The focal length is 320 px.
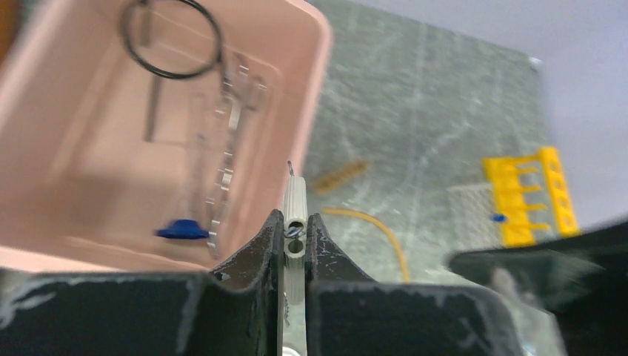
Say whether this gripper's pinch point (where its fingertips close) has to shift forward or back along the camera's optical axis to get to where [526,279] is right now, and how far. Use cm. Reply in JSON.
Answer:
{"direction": "forward", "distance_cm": 2.9}

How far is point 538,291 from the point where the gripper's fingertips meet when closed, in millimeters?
148

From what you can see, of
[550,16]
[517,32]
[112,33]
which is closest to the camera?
[112,33]

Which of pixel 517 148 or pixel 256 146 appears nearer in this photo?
pixel 256 146

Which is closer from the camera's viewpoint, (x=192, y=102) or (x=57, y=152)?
(x=57, y=152)

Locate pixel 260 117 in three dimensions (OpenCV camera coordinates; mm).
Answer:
(-70, -83, 424)

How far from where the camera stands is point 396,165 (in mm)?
517

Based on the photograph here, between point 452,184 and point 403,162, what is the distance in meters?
0.109

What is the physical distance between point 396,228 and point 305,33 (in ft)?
1.018

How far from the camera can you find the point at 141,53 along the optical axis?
380 millimetres

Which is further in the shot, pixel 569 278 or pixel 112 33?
pixel 112 33

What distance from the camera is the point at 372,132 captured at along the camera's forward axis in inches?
19.98

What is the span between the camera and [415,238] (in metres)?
0.506

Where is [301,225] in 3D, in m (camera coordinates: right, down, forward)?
(-0.005, 0.017, 0.119)

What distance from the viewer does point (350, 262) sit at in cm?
8.8

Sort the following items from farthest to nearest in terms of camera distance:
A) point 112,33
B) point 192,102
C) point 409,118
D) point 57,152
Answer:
1. point 409,118
2. point 192,102
3. point 112,33
4. point 57,152

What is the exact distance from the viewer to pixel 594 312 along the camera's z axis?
17.5 cm

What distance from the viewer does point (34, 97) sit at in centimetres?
22.8

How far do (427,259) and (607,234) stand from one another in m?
0.364

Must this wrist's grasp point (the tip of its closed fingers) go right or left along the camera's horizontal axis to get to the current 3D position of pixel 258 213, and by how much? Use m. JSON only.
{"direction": "left", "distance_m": 0.050}

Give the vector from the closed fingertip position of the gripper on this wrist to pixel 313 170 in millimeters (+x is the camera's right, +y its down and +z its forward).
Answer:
(7, -31, 304)

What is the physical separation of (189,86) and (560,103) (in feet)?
2.638

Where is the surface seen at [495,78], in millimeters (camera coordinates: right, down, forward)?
(387, -214, 671)

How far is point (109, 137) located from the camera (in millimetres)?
351

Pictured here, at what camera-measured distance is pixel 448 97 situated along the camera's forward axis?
0.597m

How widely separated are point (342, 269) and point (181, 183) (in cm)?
33.4

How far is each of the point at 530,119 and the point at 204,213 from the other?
0.711m
